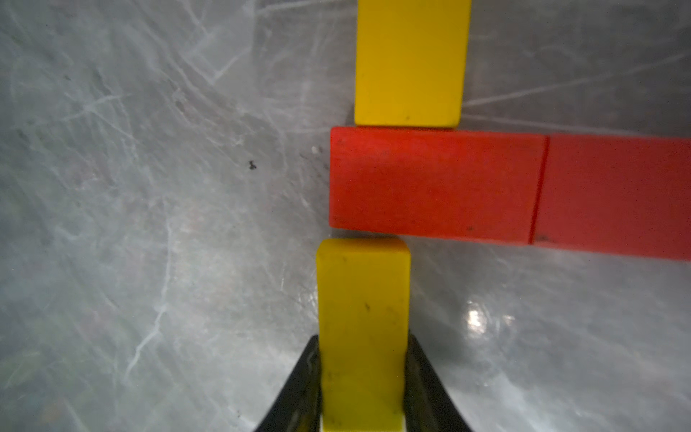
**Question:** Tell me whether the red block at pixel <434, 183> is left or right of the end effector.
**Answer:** Right.

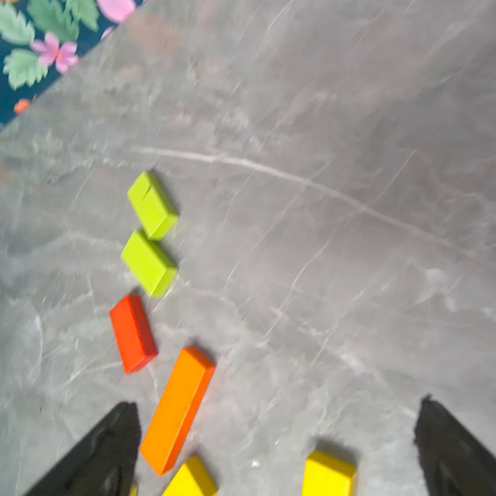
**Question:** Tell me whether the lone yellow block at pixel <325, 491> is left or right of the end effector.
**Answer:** Right.

